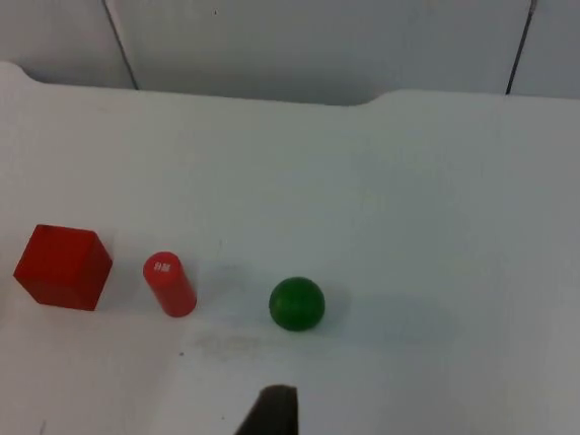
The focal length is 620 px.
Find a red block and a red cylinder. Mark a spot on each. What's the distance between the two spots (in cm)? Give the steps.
Red block: pixel (64, 266), depth ≈ 48.1 cm
Red cylinder: pixel (167, 281), depth ≈ 46.4 cm
Offset across the image ≈ 8.4 cm
Depth offset = 48.1 − 46.4 = 1.7 cm
Distance = √(offset across the image² + depth offset²) = √(8.4² + 1.7²) = 8.6 cm
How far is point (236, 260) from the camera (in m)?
0.540
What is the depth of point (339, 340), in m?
0.498
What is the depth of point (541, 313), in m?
0.506
